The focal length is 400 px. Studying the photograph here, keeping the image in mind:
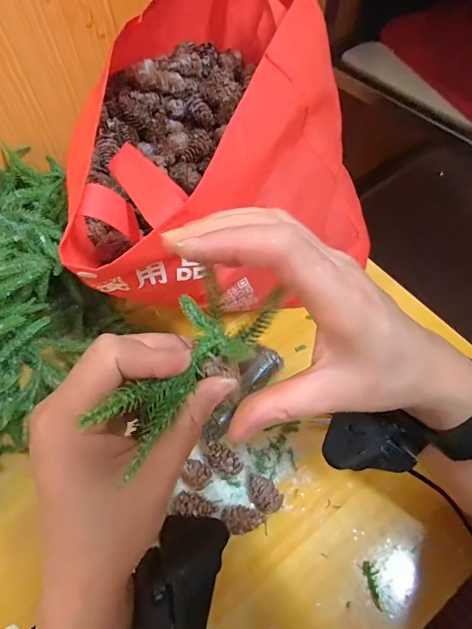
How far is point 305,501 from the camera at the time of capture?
35.9 centimetres

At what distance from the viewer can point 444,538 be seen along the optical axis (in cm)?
34.2

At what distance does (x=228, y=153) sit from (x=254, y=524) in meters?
0.291

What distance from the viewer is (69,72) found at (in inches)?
17.83

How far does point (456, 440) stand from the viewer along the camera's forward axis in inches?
8.92

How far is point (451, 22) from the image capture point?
1.732 ft

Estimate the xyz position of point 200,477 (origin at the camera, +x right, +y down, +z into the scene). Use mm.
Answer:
(-31, 140, 351)

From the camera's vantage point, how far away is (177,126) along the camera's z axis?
1.459 feet

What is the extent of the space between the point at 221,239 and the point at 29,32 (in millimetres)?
425

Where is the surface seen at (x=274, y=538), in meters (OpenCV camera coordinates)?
(0.032, 0.188, 0.346)

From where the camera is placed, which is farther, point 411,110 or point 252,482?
point 411,110

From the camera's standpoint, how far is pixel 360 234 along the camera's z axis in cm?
45.2

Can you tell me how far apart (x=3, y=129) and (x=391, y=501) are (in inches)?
22.09

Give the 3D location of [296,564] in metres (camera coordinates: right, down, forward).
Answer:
(0.049, 0.204, 0.337)

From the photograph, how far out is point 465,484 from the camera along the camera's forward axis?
0.291 meters

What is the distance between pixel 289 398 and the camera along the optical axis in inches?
6.94

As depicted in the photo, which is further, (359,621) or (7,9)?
(7,9)

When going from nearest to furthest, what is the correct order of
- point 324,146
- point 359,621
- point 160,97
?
point 359,621, point 324,146, point 160,97

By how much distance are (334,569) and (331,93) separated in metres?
0.423

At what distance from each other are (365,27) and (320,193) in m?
0.461

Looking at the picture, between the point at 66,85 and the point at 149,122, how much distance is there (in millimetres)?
129

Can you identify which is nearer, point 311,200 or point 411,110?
point 311,200

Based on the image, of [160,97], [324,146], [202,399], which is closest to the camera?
[202,399]
